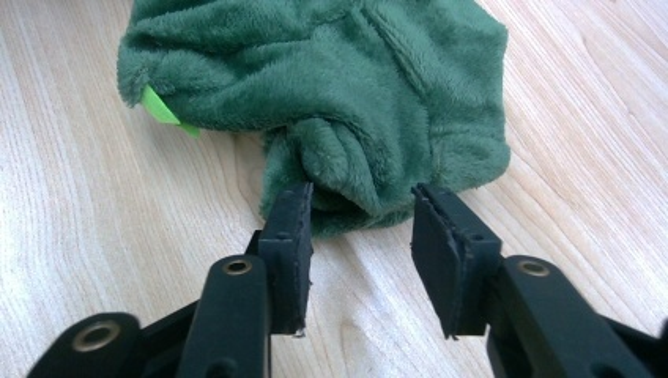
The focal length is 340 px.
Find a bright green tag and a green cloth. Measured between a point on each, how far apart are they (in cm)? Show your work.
Bright green tag: at (156, 107), depth ≈ 11.9 cm
Green cloth: at (359, 79), depth ≈ 11.4 cm
Gap across the image ≈ 7.1 cm
Depth gap = 11.9 - 11.4 = 0.5 cm
Straight-line distance = √(gap across the image² + depth gap²) = √(7.1² + 0.5²) = 7.1 cm
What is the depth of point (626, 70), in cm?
21.9
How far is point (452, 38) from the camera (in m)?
0.13
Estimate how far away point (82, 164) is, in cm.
14.4
